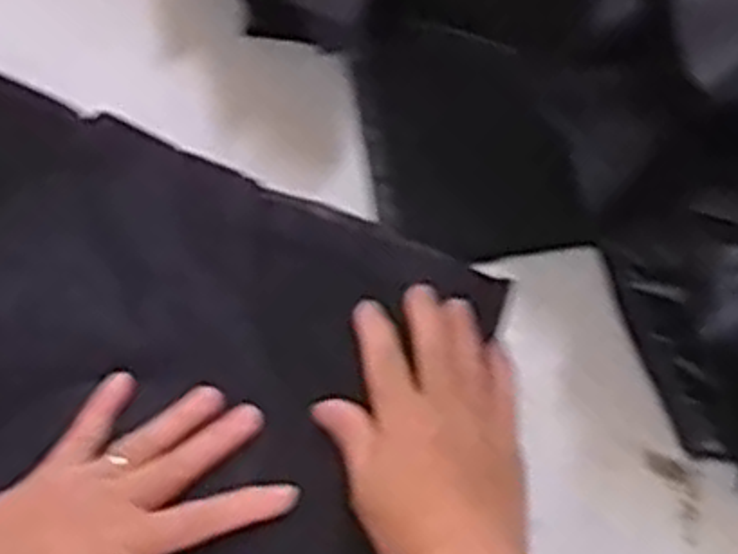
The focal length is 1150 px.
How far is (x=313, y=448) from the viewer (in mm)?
593

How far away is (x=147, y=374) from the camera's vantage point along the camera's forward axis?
0.61 metres

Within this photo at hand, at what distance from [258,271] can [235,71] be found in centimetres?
13.9

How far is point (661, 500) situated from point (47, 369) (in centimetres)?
32.2

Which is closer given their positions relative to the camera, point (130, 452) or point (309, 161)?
point (130, 452)

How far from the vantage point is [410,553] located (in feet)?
1.68

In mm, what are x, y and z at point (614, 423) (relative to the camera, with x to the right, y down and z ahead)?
(129, 77, 596)

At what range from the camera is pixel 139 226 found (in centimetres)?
63.9

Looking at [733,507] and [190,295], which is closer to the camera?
[733,507]

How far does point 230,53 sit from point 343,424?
10.04 inches

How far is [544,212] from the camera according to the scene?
0.62 metres

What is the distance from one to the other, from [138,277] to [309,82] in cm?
16.6

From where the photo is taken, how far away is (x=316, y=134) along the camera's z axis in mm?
684

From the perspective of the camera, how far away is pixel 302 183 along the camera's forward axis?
662 mm

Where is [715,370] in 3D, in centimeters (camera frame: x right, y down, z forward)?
(18.4, 5.0, 59.9)

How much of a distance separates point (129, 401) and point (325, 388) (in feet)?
0.33

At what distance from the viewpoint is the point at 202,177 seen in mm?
652

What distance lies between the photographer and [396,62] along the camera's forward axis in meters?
0.67

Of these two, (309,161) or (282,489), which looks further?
(309,161)

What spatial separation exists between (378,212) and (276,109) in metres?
0.09

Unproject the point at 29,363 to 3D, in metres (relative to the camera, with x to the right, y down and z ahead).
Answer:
(-0.173, 0.045, 0.599)
